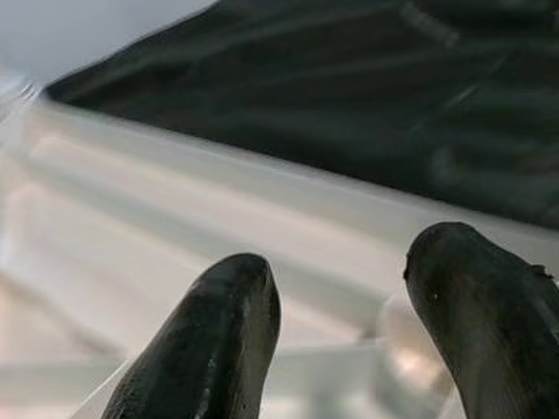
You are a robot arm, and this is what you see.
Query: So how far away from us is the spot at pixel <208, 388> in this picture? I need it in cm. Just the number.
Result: 6.1
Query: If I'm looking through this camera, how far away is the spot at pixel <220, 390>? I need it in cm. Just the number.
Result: 6.2
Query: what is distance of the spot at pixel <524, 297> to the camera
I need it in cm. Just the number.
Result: 6.8
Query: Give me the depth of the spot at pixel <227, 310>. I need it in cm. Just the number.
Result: 7.4
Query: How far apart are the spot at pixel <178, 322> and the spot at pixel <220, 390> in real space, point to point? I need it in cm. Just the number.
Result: 1.3
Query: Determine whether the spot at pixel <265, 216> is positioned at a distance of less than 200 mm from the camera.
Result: No.
